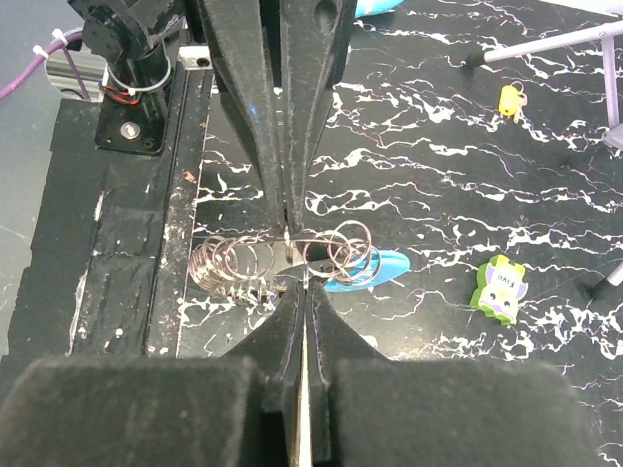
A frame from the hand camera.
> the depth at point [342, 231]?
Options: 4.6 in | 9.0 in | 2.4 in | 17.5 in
17.5 in
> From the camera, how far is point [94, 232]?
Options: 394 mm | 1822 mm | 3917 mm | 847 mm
394 mm
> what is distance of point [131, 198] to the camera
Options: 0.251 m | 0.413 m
0.413 m
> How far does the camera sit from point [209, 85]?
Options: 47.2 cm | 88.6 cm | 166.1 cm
47.2 cm
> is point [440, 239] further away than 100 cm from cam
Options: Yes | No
No
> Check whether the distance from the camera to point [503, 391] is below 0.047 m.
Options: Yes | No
Yes
